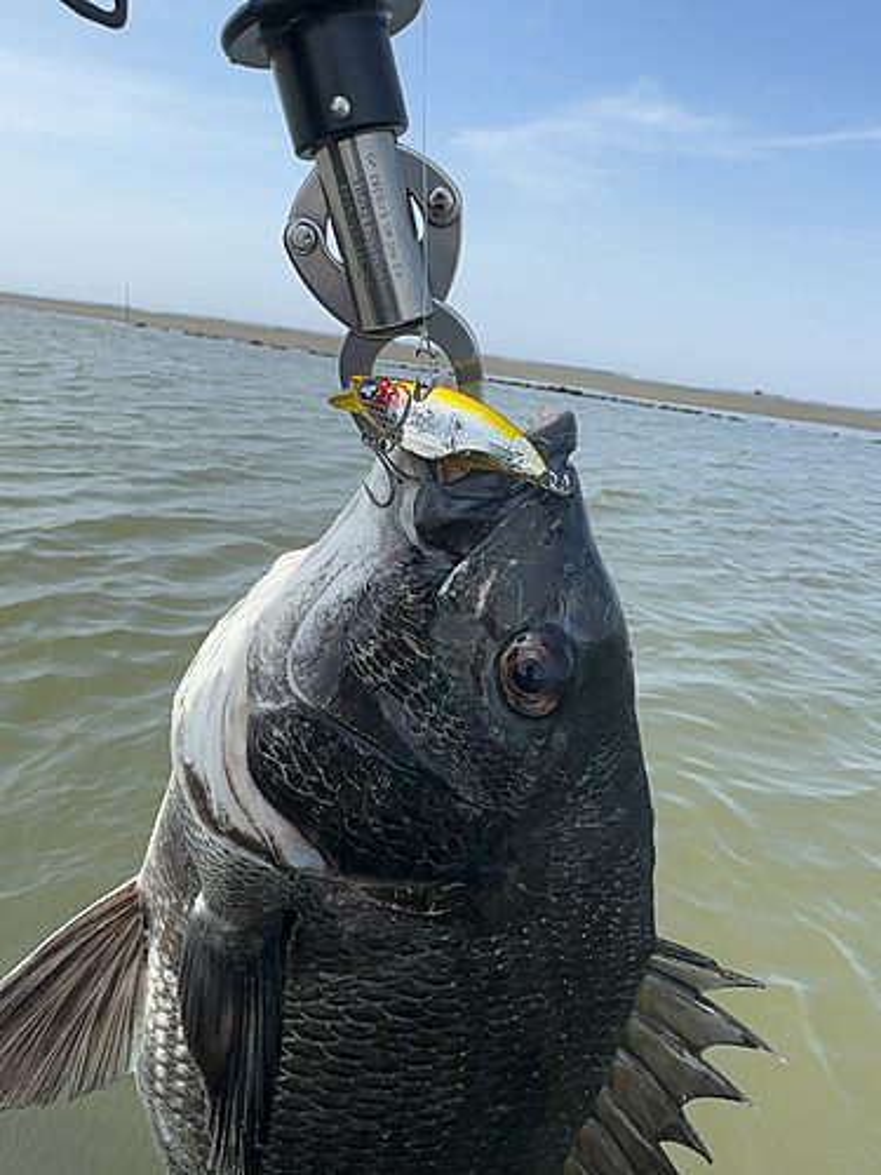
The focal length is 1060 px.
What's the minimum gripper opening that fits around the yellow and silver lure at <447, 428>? 0.018m
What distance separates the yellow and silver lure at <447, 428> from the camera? 0.259m
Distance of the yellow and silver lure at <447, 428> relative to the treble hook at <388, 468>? 0.029m
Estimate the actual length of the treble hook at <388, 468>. 0.019m
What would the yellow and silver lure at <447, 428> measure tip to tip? 0.061m
